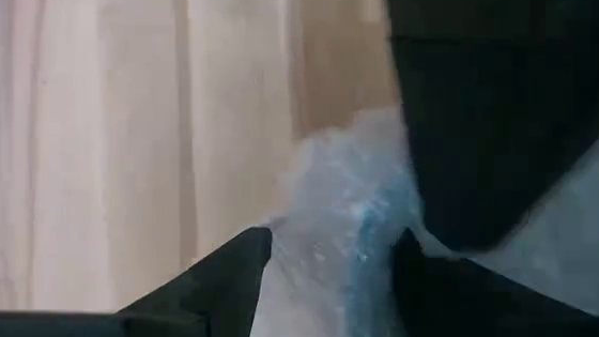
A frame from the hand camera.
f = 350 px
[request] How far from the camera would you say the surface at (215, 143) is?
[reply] 153 mm.
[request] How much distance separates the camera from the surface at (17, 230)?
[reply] 153 mm.
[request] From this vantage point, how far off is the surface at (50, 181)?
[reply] 153 mm.
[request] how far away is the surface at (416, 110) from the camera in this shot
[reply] 77 mm.
